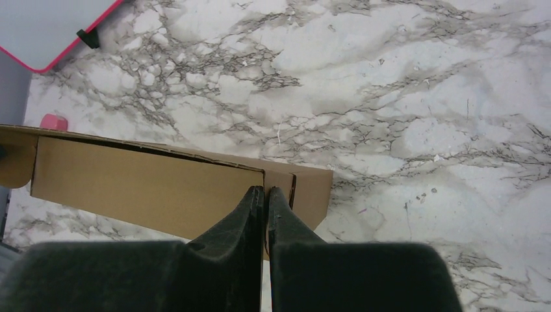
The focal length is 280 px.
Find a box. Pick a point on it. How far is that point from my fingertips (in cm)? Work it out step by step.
Where the fingertips would meet: pixel (267, 193), depth ≈ 14.9 cm
Box: pixel (165, 188), depth ≈ 20.8 cm
Forward = object depth − fingertip depth = 20.8 − 14.9 = 5.9 cm
Right of the fingertips ≈ -7.8 cm
Down from the fingertips ≈ 0.4 cm
Straight-line distance = √(forward² + right² + down²) = √(5.9² + (-7.8)² + 0.4²) = 9.8 cm
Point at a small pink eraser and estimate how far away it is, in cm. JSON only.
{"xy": [54, 121], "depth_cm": 49.7}
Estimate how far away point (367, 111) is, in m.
0.348
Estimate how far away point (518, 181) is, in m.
0.296
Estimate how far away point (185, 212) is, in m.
0.202
